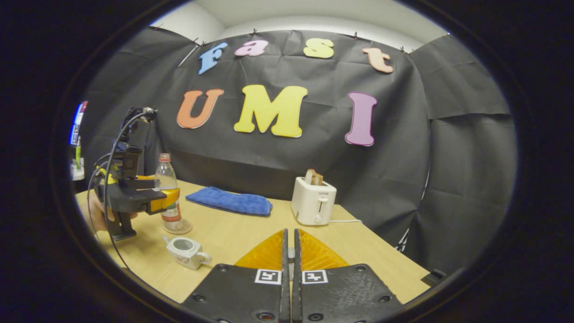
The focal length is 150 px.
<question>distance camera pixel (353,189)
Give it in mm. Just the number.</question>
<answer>731</answer>
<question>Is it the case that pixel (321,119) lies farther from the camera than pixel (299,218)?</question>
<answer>yes</answer>
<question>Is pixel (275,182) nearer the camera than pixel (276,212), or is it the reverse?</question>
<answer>pixel (276,212)</answer>
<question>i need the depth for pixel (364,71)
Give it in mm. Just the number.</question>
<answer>658</answer>
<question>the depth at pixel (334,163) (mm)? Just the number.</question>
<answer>723</answer>
